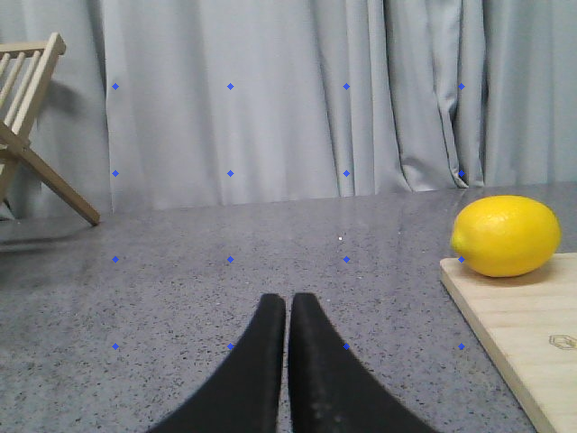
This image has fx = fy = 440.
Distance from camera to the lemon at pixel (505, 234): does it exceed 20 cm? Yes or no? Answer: Yes
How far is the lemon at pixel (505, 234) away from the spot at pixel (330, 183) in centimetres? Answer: ~41 cm
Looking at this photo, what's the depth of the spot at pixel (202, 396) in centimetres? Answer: ~7 cm
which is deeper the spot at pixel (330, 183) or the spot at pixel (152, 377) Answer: The spot at pixel (330, 183)
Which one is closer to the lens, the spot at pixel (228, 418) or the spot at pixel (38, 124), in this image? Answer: The spot at pixel (228, 418)
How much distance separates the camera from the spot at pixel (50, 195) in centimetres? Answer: ~74 cm
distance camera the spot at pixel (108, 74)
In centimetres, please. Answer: ~69 cm
